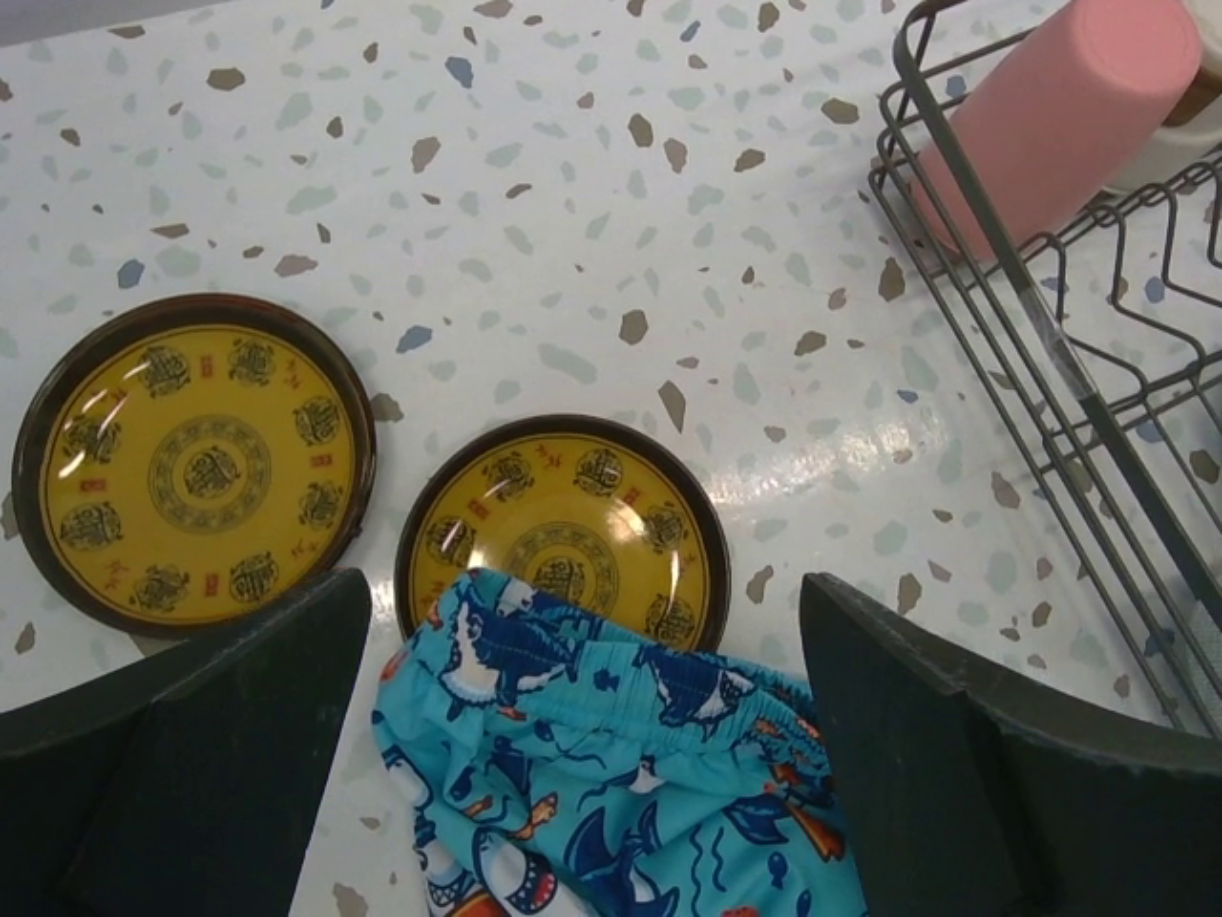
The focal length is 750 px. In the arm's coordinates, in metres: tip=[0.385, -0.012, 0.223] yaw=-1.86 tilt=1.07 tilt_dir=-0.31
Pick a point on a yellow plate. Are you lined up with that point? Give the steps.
Yellow plate: pixel (193, 463)
Where the gripper would land if it went straight down: (585, 614)
Gap right in the picture ≈ -0.181 m
Gap up in the picture ≈ 0.068 m
Picture right, in the arm's axes = (cos(yaw), sin(yaw)) = (cos(-1.86), sin(-1.86)) = (-0.285, -0.958)
Picture up, in the arm's axes = (-sin(yaw), cos(yaw)) = (0.958, -0.285)
Move = gap right × picture right + gap up × picture up = -0.181 × (-0.285, -0.958) + 0.068 × (0.958, -0.285) = (0.117, 0.154) m
Goal = tip + move = (0.385, -0.012) + (0.117, 0.154) = (0.502, 0.142) m
Distance to move = √(0.117² + 0.154²) = 0.193 m
Lined up (within 0.02 m)? 0.193 ≥ 0.02, so no
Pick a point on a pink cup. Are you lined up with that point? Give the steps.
Pink cup: pixel (1066, 109)
Where the gripper would land if it went straight down: (585, 614)
Gap right in the picture ≈ 0.183 m
Gap up in the picture ≈ 0.186 m
Picture right, in the arm's axes = (cos(yaw), sin(yaw)) = (cos(-1.86), sin(-1.86)) = (-0.285, -0.958)
Picture up, in the arm's axes = (-sin(yaw), cos(yaw)) = (0.958, -0.285)
Move = gap right × picture right + gap up × picture up = 0.183 × (-0.285, -0.958) + 0.186 × (0.958, -0.285) = (0.126, -0.228) m
Goal = tip + move = (0.385, -0.012) + (0.126, -0.228) = (0.511, -0.240) m
Distance to move = √(0.126² + (-0.228)²) = 0.260 m
Lined up (within 0.02 m)? 0.260 ≥ 0.02, so no
